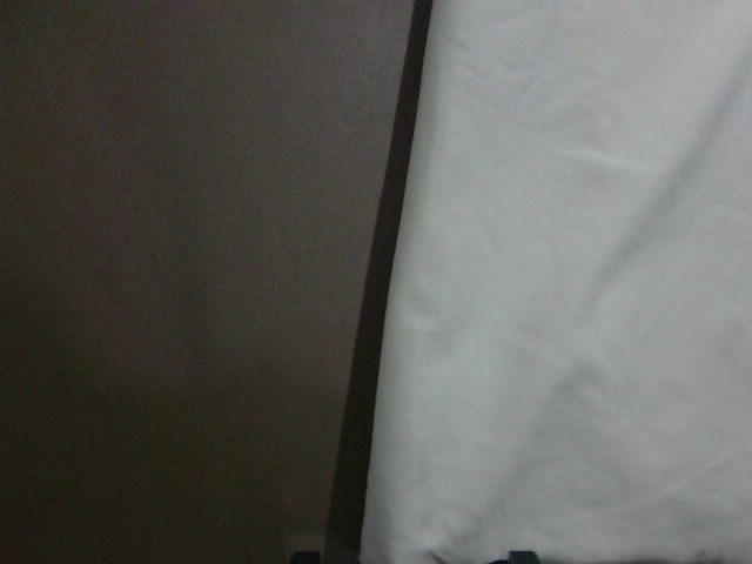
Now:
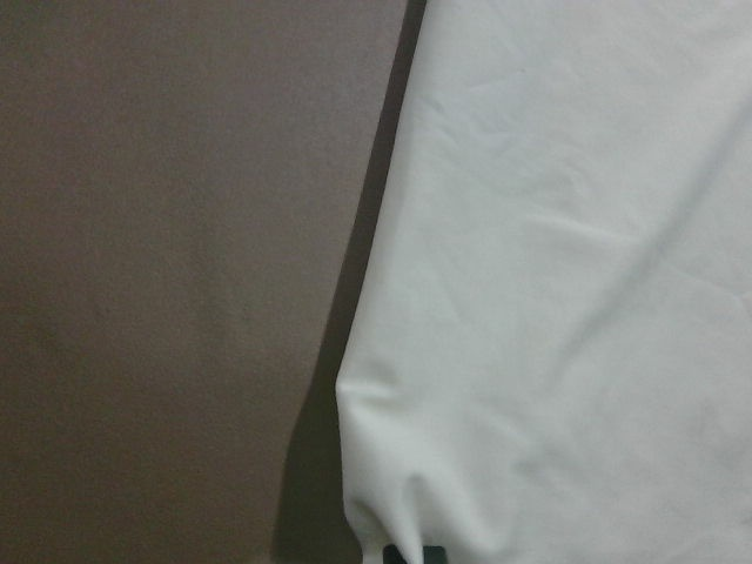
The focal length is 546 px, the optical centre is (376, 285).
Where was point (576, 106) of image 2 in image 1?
[595, 39]
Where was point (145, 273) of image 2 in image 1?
[199, 219]
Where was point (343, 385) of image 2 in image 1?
[389, 321]
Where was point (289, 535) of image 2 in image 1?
[352, 459]
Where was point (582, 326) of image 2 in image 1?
[613, 253]
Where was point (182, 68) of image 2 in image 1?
[217, 20]
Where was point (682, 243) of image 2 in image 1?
[705, 170]
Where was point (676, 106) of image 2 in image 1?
[692, 34]
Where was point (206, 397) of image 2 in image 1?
[265, 334]
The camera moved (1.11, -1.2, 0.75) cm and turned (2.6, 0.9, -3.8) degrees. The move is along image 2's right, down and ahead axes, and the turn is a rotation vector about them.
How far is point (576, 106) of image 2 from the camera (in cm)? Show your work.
Match in image 1: (595, 39)
Lens distortion: small
With the camera's turn undone = (595, 39) rotated by (-2.6, -0.9, 3.8) degrees = (596, 84)
Shift in y = 84 - 106 = -22 px
Pixels from centre = 84 - 285 = -201 px
Depth = (focal length * move down - pixels from centre * move ahead) / shift = (546 * (-1.2) - (-201) * 0.75) / (-22) = (-655.2 - (-150.75)) / (-22) = -504.45 / (-22) = 22.9 cm
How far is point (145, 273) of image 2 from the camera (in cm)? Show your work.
Match in image 1: (199, 219)
Lens distortion: small
With the camera's turn undone = (199, 219) rotated by (-2.6, -0.9, 3.8) degrees = (194, 232)
Shift in x = 194 - 145 = 49 px
Pixels from centre = 194 - 376 = -182 px
Depth = (focal length * move right - pixels from centre * move ahead) / shift = (546 * 1.11 - (-182) * 0.75) / 49 = (606.06 - (-136.5)) / 49 = 742.56 / 49 = 15.2 cm
